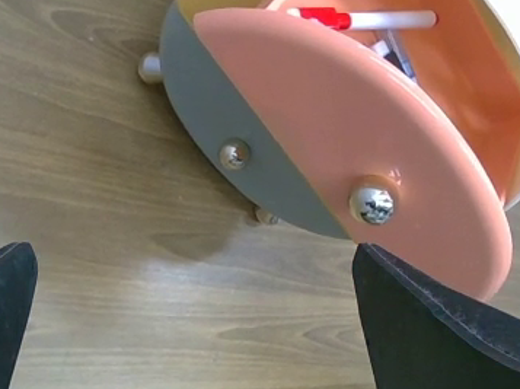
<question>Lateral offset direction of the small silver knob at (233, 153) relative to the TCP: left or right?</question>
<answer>Right!</answer>
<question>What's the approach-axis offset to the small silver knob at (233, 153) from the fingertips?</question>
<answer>Around 0.194m forward.</answer>
